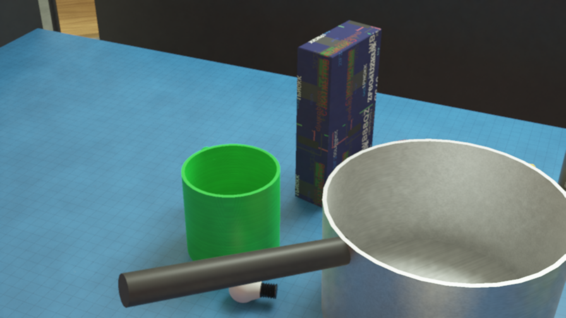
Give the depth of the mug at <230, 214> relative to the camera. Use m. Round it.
0.64 metres
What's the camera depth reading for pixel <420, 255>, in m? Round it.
0.70 metres
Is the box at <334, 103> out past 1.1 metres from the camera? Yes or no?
no
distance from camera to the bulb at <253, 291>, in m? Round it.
0.63 metres
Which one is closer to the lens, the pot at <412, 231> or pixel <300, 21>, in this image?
the pot at <412, 231>
